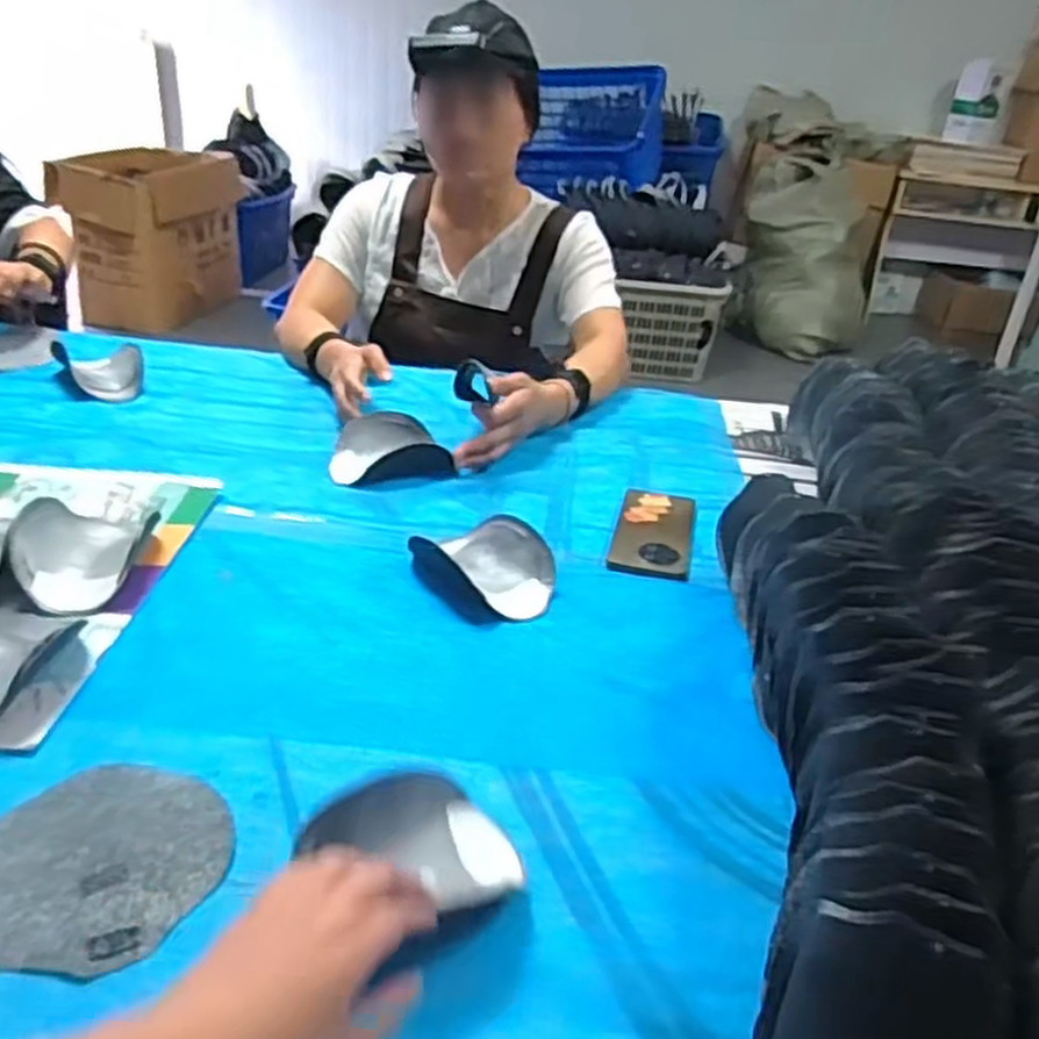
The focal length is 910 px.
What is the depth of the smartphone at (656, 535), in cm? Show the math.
Opposite edges: (658, 493), (646, 576)
Actual size across the view ≈ 8.6 cm
Apparent size = √((658 - 646)² + (576 - 493)²) = 84 px
Distance from the camera = focal length · actual size / apparent size = 910 · 8.6 / 84 = 93.2 cm
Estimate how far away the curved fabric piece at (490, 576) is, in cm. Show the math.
Opposite edges: (413, 568), (555, 568)
Actual size across the view ≈ 12.6 cm
Apparent size = 555 - 413 = 142 px
Distance from the camera = focal length · actual size / apparent size = 910 · 12.6 / 142 = 80.7 cm
